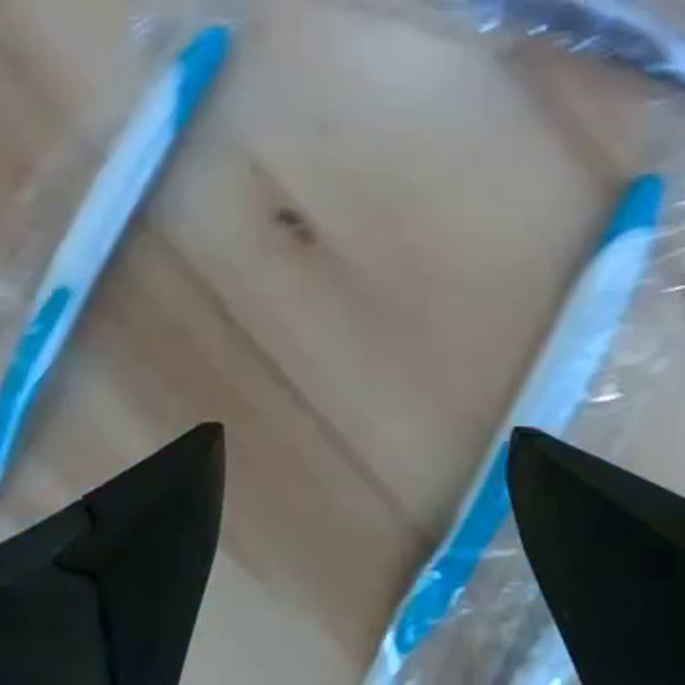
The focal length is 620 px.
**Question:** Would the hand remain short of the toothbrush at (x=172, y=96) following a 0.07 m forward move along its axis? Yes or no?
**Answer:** No

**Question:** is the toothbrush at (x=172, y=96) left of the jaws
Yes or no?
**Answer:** Yes

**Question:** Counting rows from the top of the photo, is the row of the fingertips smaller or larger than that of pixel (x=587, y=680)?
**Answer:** Smaller

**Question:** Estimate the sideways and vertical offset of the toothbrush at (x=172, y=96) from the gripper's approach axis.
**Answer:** Left: 0.038 m, up: 0.059 m

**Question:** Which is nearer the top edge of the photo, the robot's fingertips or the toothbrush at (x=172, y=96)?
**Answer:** The toothbrush at (x=172, y=96)

